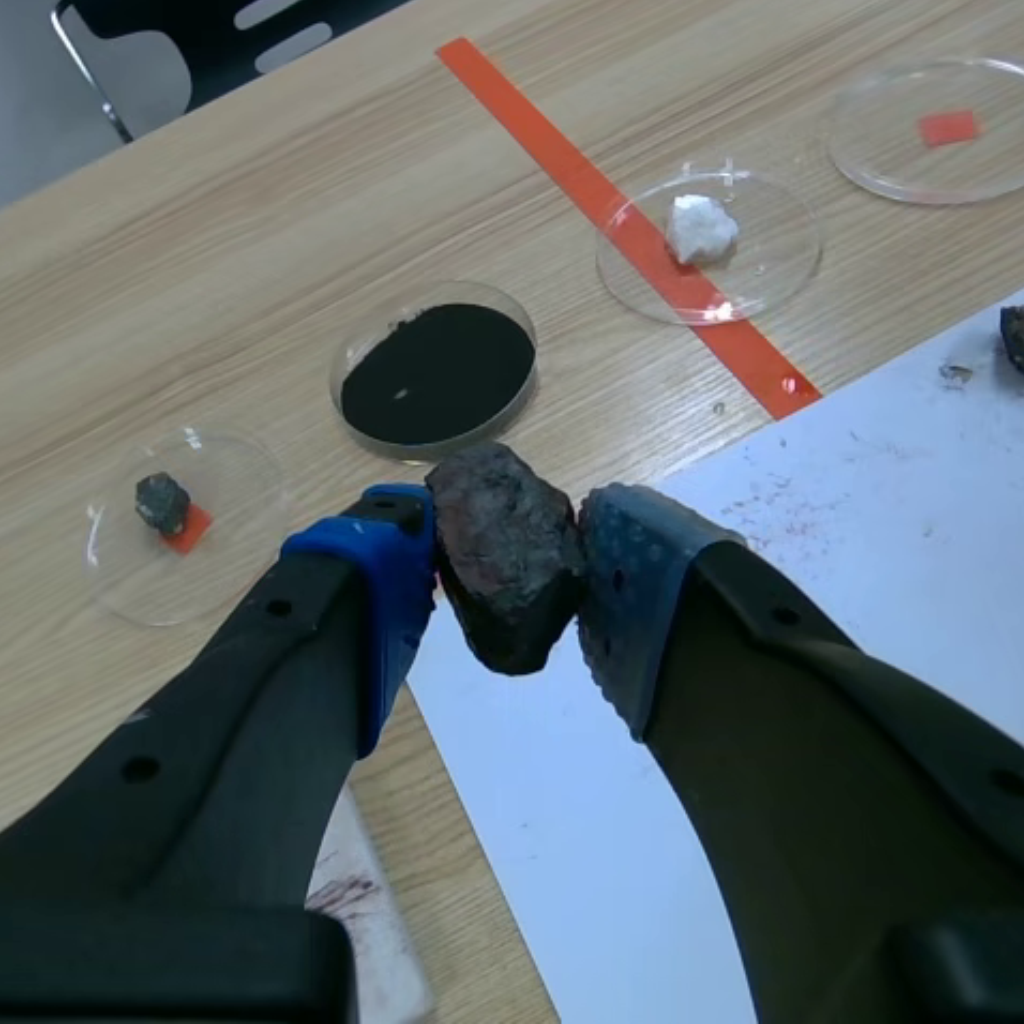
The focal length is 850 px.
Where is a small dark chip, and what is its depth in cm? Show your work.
Location: (159, 500)
Edges: (139, 481), (185, 526)
Size in the image = sqrt((185 - 139)^2 + (526 - 481)^2) = 64 px
True size ≈ 2.6 cm
Distance = focal length * true size / size in the image = 850 * 2.6 / 64 = 34.5 cm
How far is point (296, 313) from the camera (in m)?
0.402
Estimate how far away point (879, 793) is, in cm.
7.5
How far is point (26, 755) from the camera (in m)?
0.314
